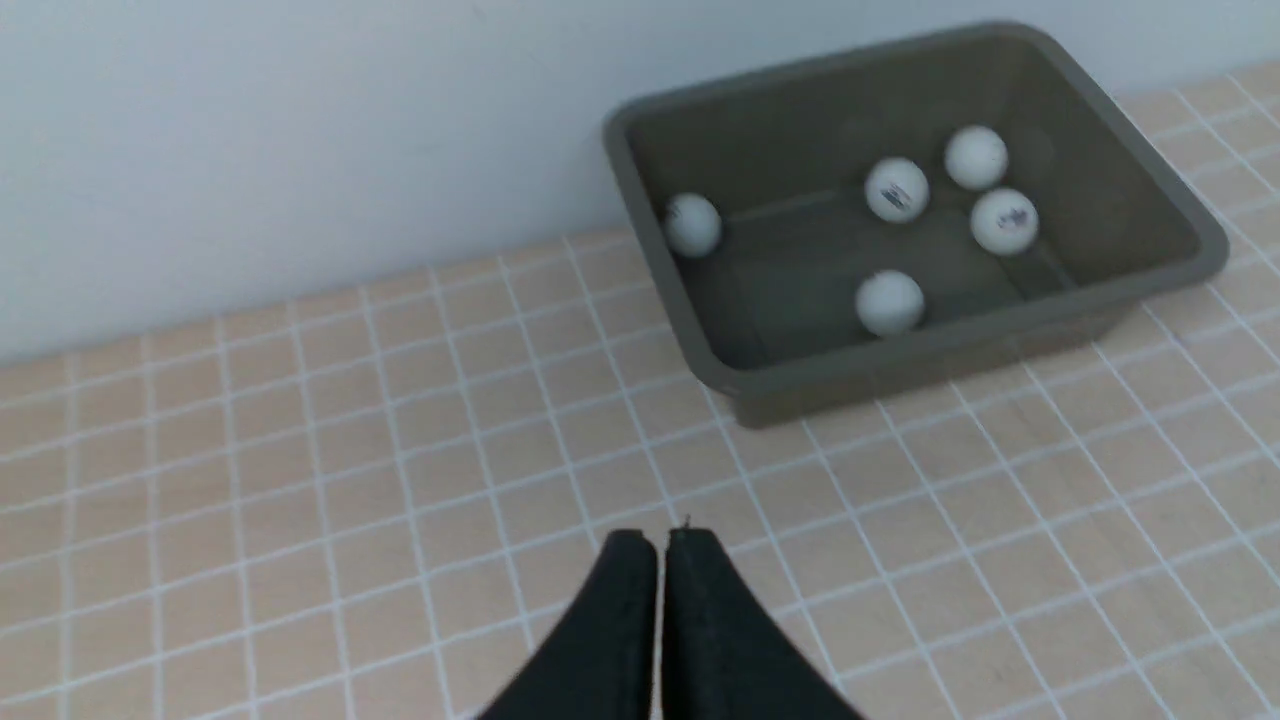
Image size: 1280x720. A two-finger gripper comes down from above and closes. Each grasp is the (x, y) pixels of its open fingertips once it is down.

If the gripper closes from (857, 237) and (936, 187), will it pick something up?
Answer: Yes

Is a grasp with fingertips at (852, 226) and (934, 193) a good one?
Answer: Yes

